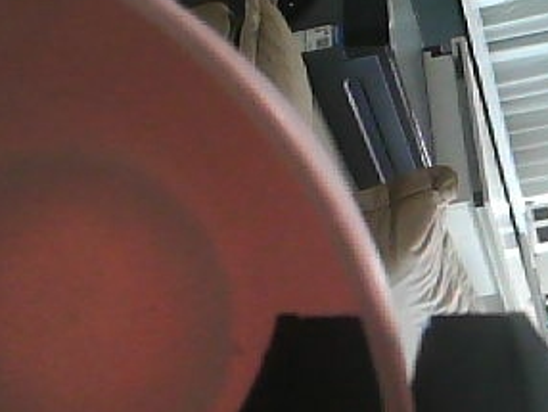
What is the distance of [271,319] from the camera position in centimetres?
15.1

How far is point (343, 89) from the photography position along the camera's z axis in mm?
1850

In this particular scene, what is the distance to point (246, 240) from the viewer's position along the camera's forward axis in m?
0.15

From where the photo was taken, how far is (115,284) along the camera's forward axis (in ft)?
0.53

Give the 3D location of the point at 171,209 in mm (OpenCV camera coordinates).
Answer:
(-16, 0, 154)

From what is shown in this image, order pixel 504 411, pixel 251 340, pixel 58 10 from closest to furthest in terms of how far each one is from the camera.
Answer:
pixel 504 411, pixel 58 10, pixel 251 340

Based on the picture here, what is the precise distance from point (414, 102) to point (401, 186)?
12.97 inches

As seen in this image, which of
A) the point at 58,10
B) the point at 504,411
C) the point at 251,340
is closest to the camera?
the point at 504,411

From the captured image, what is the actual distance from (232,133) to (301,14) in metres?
1.78

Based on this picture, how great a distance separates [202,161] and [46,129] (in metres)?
0.03

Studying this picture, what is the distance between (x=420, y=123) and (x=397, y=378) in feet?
6.46

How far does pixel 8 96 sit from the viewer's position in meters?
0.15

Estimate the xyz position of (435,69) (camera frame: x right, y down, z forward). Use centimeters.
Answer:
(40.5, -34.1, 232.8)

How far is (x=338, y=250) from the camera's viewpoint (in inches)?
4.18

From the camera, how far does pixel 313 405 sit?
0.09 metres

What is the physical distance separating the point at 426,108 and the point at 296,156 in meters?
2.10

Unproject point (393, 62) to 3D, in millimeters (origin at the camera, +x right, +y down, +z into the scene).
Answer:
(234, -282, 1826)

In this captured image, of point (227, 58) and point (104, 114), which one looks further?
point (104, 114)

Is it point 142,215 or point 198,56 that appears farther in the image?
point 142,215

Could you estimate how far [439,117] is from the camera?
2228 millimetres

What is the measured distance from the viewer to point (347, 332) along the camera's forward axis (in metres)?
0.11

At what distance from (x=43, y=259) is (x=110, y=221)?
0.57 inches

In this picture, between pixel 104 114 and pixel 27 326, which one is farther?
pixel 27 326
